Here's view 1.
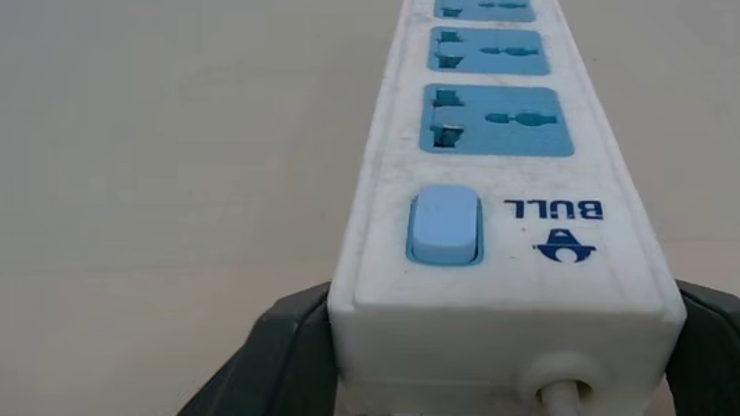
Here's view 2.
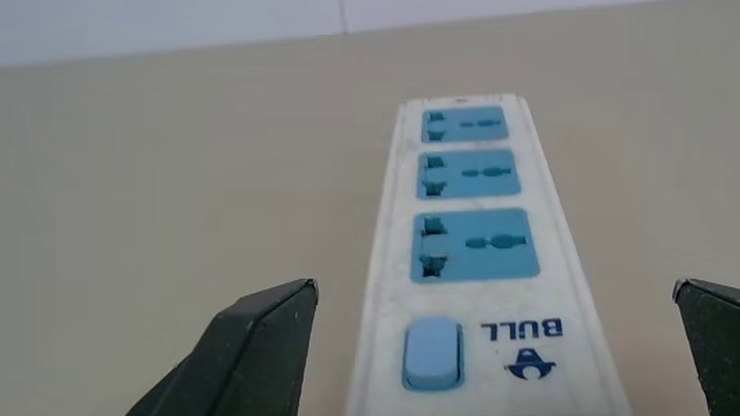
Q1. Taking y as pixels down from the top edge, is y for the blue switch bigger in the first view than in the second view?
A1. no

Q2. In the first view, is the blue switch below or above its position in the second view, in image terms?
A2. above

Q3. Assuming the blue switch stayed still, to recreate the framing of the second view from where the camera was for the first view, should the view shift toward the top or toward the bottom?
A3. toward the top

